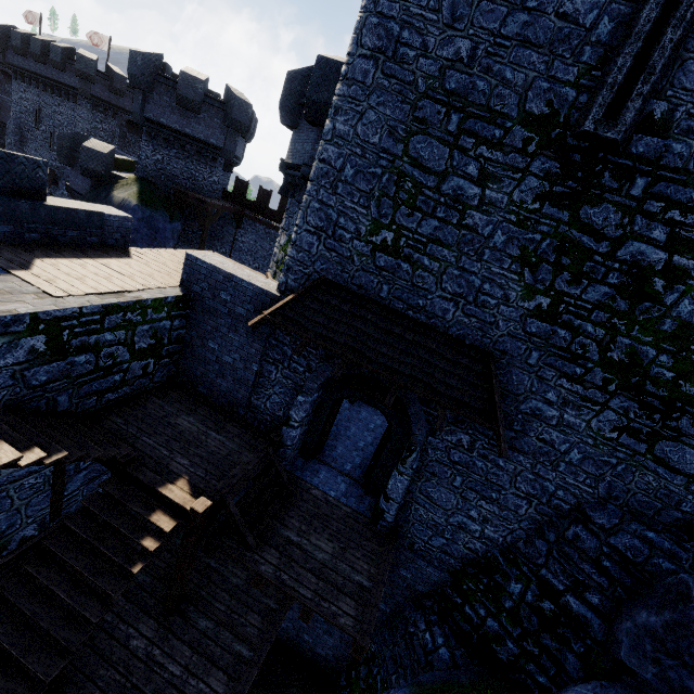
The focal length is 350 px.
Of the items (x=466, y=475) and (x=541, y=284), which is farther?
(x=466, y=475)

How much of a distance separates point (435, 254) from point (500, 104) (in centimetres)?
291

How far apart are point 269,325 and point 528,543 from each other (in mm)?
8267

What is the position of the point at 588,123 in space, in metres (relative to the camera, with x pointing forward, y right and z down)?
(6.09, 4.24, -3.93)

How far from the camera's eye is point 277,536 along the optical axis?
8062 millimetres

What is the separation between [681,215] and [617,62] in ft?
9.21

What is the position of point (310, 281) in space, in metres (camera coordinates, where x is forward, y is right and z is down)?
(8.59, -0.90, -1.62)

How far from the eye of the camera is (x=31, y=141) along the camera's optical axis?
1387 inches

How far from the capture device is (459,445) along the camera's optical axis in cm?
833

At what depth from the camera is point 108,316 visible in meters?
7.54

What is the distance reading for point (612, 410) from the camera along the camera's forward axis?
712 cm

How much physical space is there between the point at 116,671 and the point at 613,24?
48.7ft

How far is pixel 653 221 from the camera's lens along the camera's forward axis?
6227mm

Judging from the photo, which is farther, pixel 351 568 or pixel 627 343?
pixel 351 568

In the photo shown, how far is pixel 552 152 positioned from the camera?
6.46 m

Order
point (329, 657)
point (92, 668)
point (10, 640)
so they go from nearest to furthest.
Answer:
point (10, 640), point (92, 668), point (329, 657)

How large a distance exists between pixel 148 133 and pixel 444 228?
921 inches

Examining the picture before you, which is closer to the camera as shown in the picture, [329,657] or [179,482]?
[179,482]

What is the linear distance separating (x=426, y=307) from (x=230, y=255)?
22.0 m

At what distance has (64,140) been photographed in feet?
74.5

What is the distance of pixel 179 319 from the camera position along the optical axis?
962 cm

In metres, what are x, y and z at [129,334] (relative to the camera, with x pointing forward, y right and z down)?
(8.27, -5.18, -0.30)

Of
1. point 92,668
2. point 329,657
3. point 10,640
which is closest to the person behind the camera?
point 10,640
